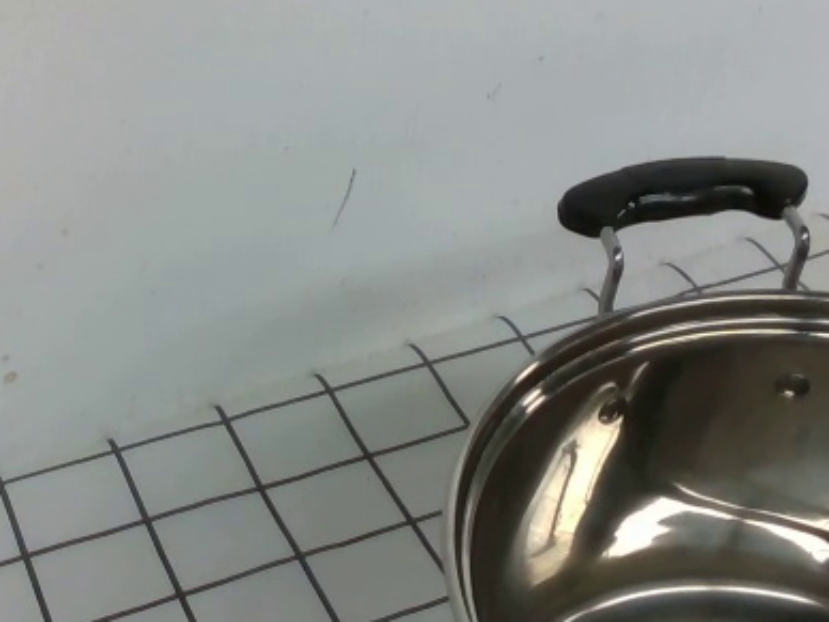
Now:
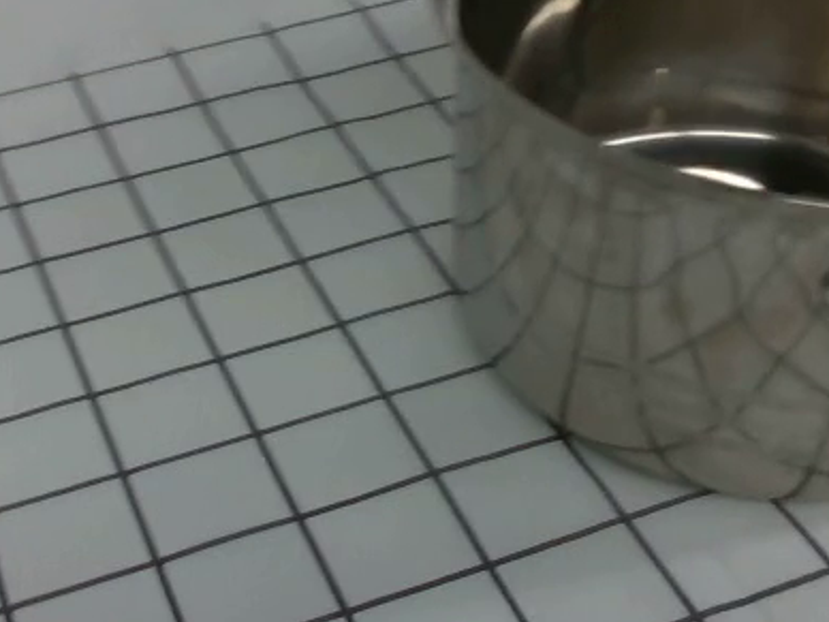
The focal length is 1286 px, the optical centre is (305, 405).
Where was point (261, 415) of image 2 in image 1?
out of view
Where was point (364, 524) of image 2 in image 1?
out of view
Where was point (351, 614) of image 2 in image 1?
out of view
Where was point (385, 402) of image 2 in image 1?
out of view
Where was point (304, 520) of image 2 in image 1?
out of view
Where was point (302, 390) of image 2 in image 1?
out of view
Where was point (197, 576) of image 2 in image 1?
out of view
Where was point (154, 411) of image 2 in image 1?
out of view
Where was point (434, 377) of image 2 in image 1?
out of view
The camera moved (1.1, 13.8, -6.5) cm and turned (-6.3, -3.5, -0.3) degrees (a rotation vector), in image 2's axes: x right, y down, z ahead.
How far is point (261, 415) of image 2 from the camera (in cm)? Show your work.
Match in image 1: out of view, so can't triangulate
Estimated depth ≈ 46.4 cm
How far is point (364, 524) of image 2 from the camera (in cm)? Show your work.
Match in image 1: out of view, so can't triangulate
Estimated depth ≈ 42.7 cm
